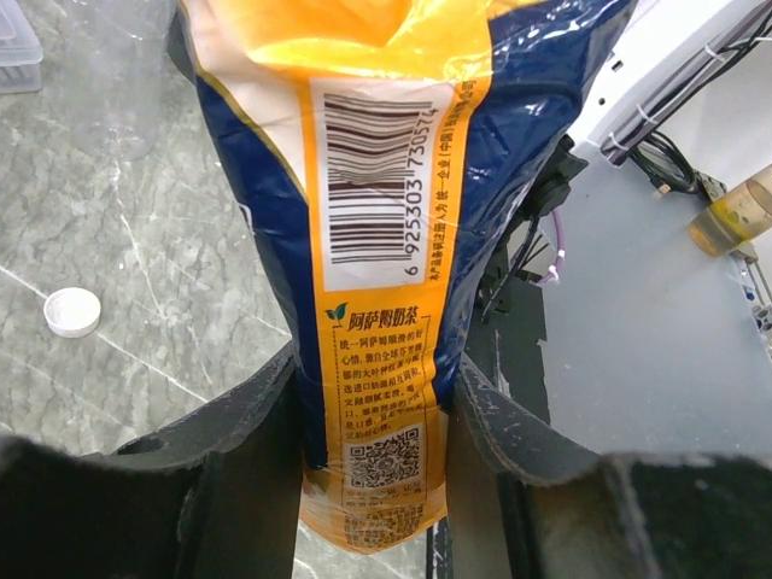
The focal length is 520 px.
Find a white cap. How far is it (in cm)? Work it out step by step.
Position in the image: (74, 304)
Edge pixels: (72, 287), (72, 337)
Size in pixels = 337 - 287 = 50 px
Real size: about 3.3 cm
Distance from the camera = focal length * real size / size in pixels = 520 * 3.3 / 50 = 34.3 cm
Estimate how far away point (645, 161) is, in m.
0.807
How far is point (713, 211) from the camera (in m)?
0.769
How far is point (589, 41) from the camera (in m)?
0.073
